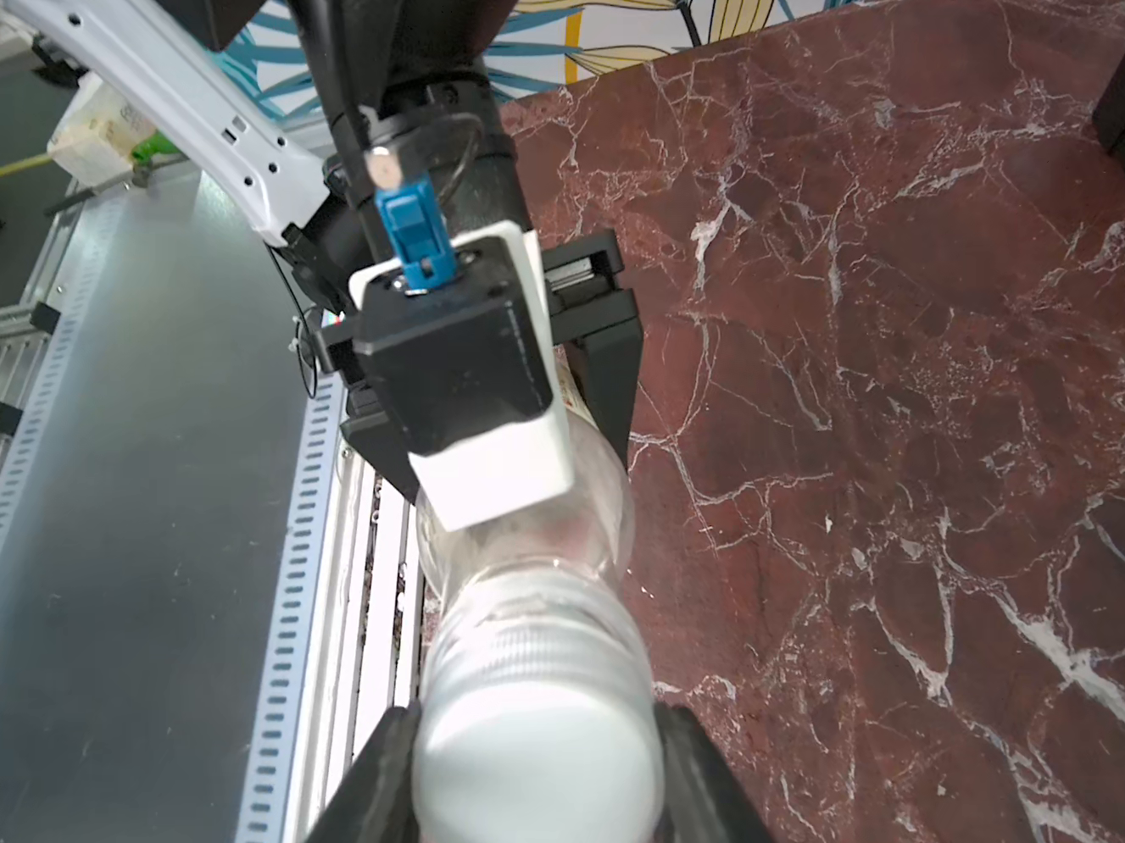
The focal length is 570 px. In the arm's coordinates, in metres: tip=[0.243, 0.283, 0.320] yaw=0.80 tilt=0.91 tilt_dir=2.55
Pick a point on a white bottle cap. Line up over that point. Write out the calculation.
White bottle cap: at (535, 796)
Spot straight below the gripper: (545, 734)
Offset right in the image ≈ 0.002 m
Offset up in the image ≈ -0.006 m
Image right, in the arm's axes = (cos(yaw), sin(yaw)) = (cos(0.80), sin(0.80)) = (0.697, 0.717)
Image up, in the arm's axes = (-sin(yaw), cos(yaw)) = (-0.717, 0.697)
Move = offset right × image right + offset up × image up = 0.002 × (0.697, 0.717) + (-0.006) × (-0.717, 0.697) = (0.006, -0.003) m
Goal = tip + move = (0.243, 0.283) + (0.006, -0.003) = (0.249, 0.280) m
Distance to move = √(0.006² + (-0.003)²) = 0.007 m
Lined up before moving (within 0.02 m)? 0.007 < 0.02, so yes
